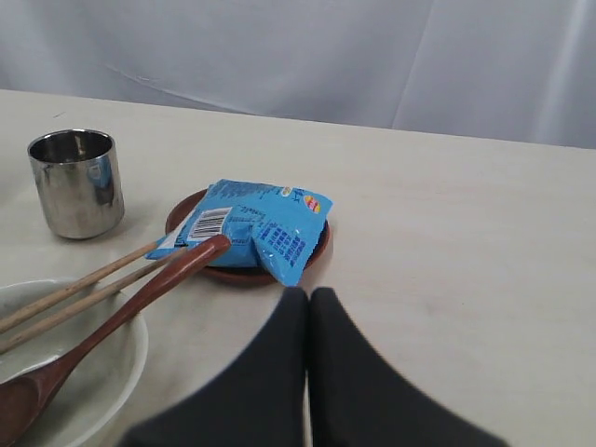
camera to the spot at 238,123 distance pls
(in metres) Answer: 0.65 metres
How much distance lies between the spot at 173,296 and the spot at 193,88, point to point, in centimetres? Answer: 72 centimetres
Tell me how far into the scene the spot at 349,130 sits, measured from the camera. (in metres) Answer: 0.66 metres
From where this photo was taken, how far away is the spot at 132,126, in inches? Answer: 24 inches
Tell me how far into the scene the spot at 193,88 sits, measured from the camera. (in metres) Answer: 0.99 metres
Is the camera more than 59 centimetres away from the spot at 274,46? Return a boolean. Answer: true
